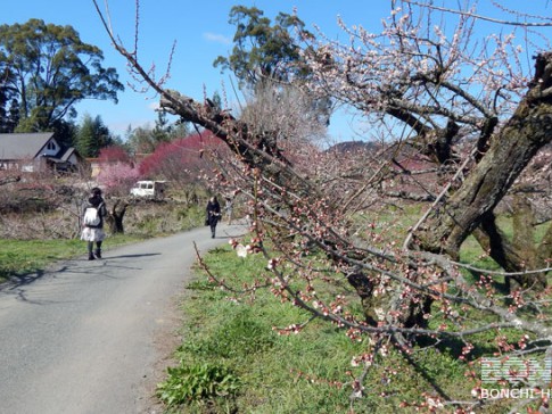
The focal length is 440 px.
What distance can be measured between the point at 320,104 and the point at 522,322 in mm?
7621

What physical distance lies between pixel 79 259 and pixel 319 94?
7168 mm

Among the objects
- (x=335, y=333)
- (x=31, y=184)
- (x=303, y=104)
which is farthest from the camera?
(x=31, y=184)

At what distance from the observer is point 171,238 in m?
16.3

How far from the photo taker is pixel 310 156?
8.83 m

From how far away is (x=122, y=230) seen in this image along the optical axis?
56.8 ft

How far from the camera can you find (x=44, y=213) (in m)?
22.1

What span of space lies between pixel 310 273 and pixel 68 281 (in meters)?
6.51

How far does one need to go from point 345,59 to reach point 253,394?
174 inches

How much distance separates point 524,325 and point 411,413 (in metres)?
2.44

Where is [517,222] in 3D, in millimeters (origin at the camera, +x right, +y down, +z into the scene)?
(4526, 288, 8177)

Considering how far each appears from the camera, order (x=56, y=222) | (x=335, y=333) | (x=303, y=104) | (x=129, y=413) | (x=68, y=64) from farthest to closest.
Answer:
(x=68, y=64)
(x=56, y=222)
(x=303, y=104)
(x=335, y=333)
(x=129, y=413)

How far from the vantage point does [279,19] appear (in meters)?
9.06

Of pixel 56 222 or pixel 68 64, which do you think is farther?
pixel 68 64

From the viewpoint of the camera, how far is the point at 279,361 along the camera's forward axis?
488cm

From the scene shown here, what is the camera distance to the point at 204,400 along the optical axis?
13.1 feet

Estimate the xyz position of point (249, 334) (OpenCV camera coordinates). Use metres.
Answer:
(-0.31, 1.55, 5.40)

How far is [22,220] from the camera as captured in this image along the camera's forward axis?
1892 centimetres

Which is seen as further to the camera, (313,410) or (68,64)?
(68,64)

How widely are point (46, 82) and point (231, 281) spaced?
49627 millimetres

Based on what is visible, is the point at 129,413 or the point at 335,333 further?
the point at 335,333

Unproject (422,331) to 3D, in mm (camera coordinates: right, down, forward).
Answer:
(799, 678, 2389)

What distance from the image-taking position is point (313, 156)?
871cm
